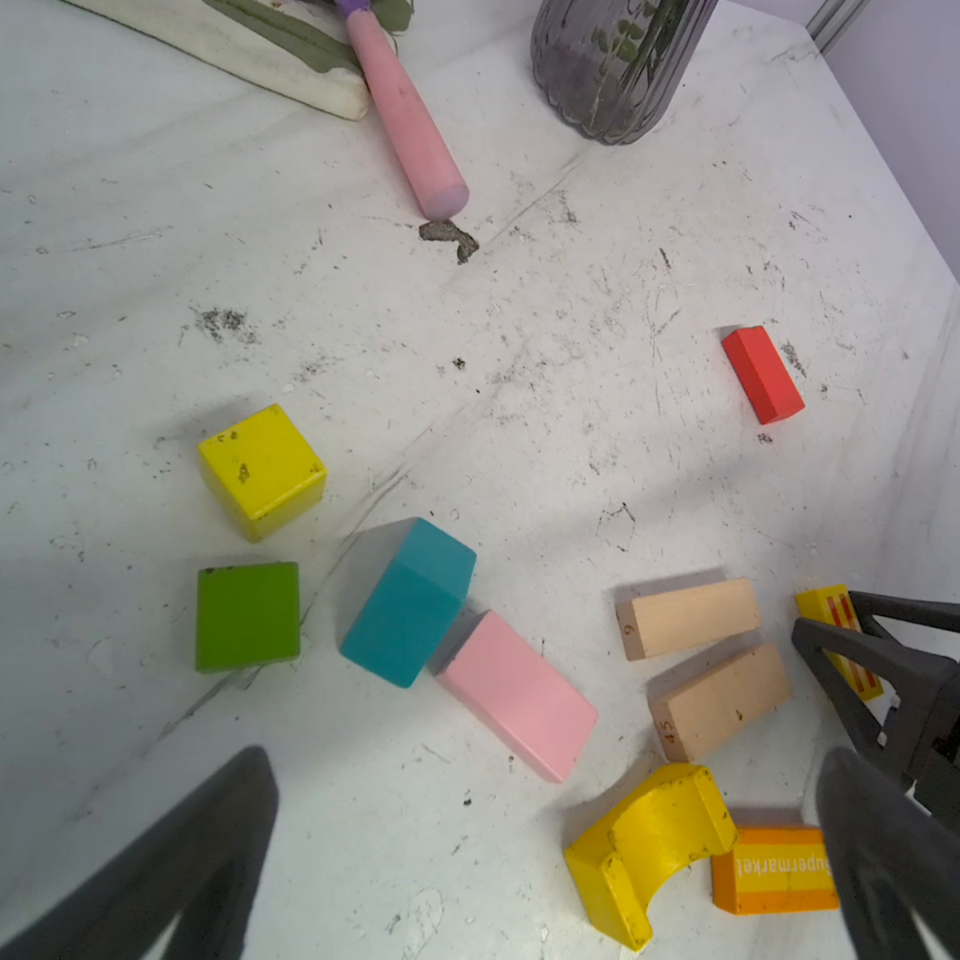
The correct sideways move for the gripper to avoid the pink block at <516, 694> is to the right.
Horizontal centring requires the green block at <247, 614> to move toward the right.
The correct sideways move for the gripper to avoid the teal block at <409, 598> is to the right.
